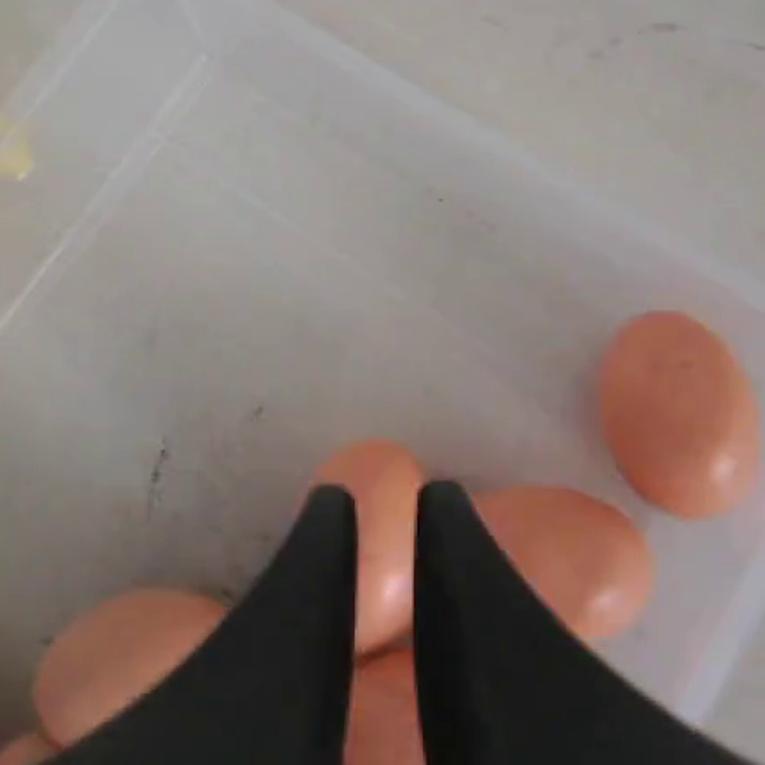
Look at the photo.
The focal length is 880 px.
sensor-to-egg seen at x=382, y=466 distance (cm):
25
